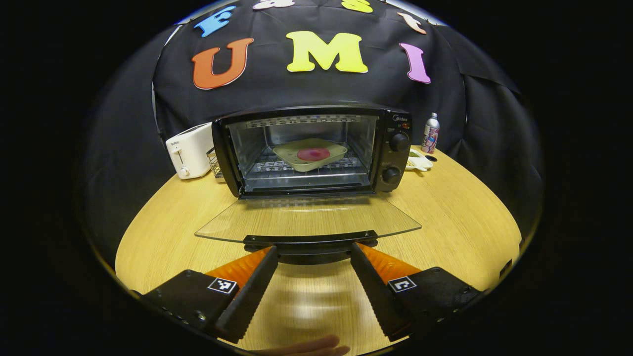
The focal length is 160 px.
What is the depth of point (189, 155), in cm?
33.9
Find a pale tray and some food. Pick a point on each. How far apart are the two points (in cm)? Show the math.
Pale tray: pixel (337, 150), depth ≈ 35.3 cm
Food: pixel (313, 154), depth ≈ 33.9 cm
Offset in the image plane ≈ 5.5 cm
Depth offset = 35.3 − 33.9 = 1.4 cm
Distance = √(offset in the image plane² + depth offset²) = √(5.5² + 1.4²) = 5.7 cm
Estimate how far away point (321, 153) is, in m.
0.345
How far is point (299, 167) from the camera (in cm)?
30.4
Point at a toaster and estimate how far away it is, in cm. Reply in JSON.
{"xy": [190, 151], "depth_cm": 33.7}
